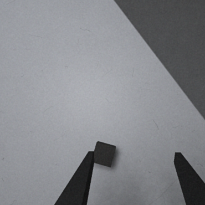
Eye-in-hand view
**Question:** How far does pixel (x=172, y=127) lie from the point of view of this shot? Use millimetres. No need to be exact.
**Answer:** 301 mm.

**Question:** From this vantage point, how far off is the block near (x=104, y=153)? Use millimetres. No need to be exact.
**Answer:** 275 mm.

**Question:** How far from the camera would you say pixel (x=182, y=32) is? Use millimetres. No need to be exact.
**Answer:** 1209 mm.

